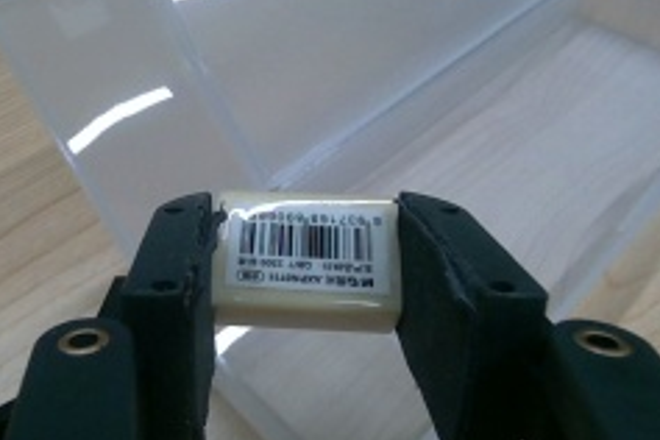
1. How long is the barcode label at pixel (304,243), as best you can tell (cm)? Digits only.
2.6
